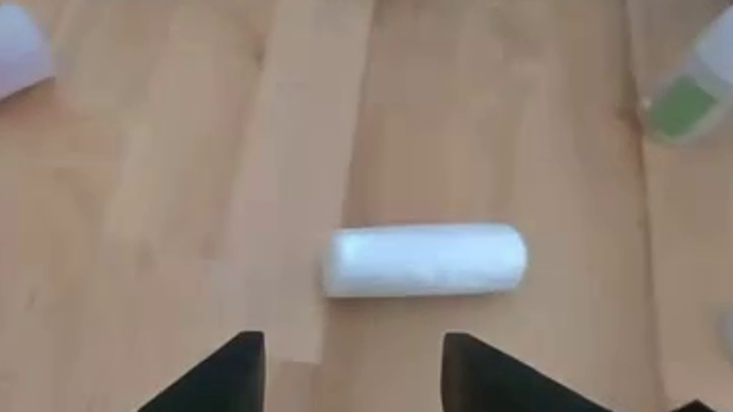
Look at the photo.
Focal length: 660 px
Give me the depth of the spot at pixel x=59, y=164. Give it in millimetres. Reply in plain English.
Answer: About 251 mm.
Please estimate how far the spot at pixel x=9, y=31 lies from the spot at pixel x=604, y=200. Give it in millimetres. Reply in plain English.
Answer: roughly 262 mm
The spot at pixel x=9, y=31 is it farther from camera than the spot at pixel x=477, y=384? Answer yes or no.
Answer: yes
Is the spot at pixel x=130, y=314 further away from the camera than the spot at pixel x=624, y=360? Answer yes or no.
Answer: no
